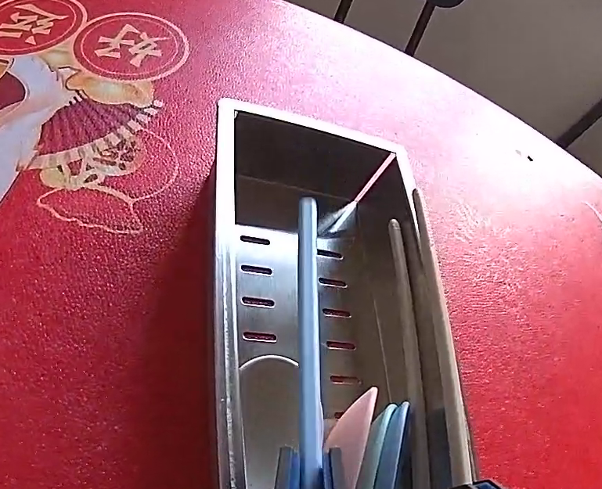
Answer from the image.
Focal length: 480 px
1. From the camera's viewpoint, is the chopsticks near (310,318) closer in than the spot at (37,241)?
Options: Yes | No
Yes
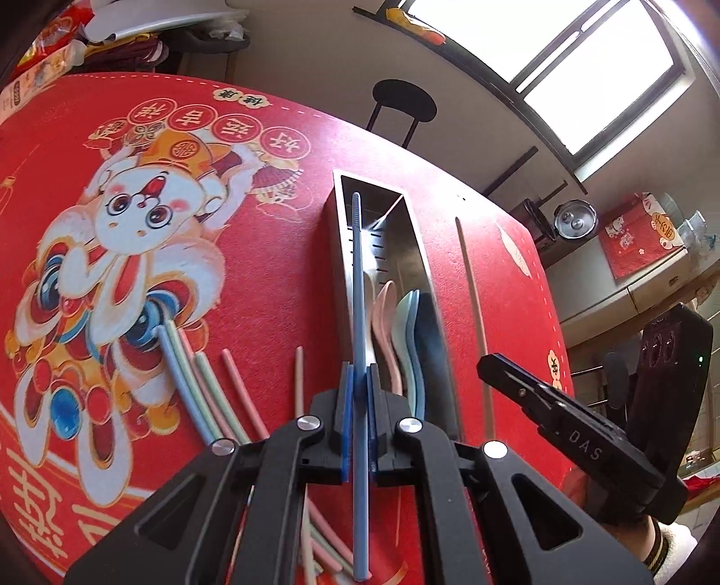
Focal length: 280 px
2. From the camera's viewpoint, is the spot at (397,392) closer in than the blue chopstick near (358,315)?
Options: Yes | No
No
